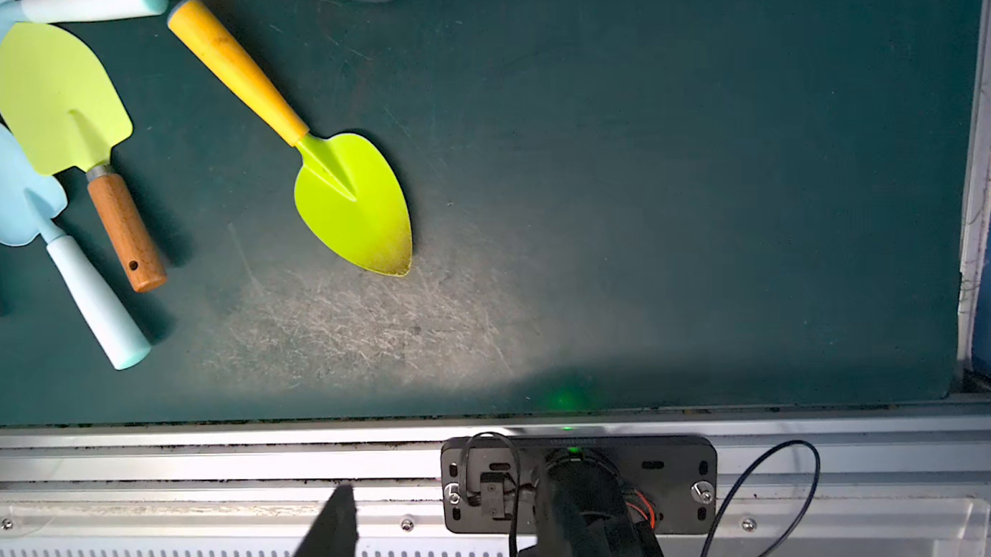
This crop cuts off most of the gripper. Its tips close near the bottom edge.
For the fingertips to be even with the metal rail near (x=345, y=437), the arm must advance 21.5 centimeters.
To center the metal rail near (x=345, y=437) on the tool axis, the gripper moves 7.9 centimeters left and 20.7 centimeters down.
